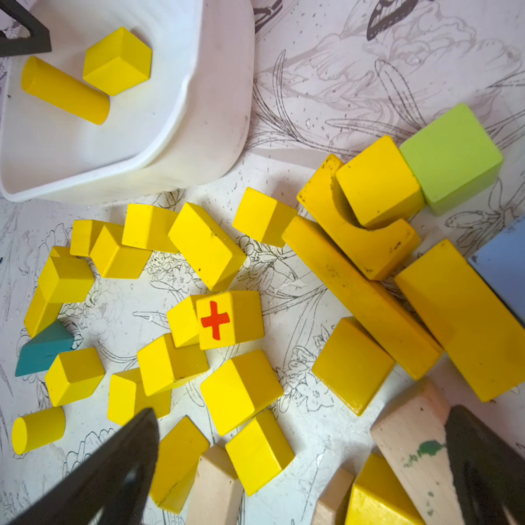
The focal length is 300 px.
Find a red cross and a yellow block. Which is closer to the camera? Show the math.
Red cross: at (216, 320), depth ≈ 17.5 cm
Yellow block: at (391, 325), depth ≈ 12.8 cm
Depths: 12.8 < 17.5
Closer to the camera: yellow block
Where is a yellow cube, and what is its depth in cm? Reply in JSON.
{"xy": [117, 61], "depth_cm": 25.3}
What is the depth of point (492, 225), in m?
0.140
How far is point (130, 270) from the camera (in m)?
0.246
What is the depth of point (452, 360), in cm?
13.0
